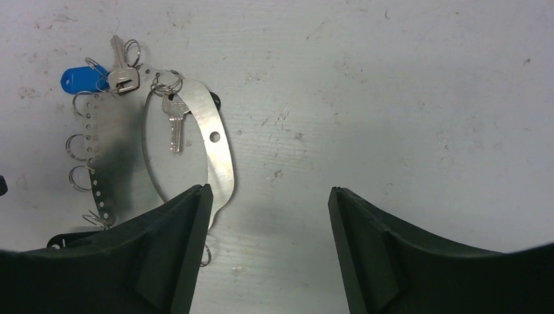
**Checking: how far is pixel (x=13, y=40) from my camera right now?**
approx. 25.8 cm

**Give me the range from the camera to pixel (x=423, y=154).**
approx. 21.5 cm

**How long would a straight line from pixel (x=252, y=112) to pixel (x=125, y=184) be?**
approx. 12.1 cm

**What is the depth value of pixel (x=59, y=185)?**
approx. 24.1 cm

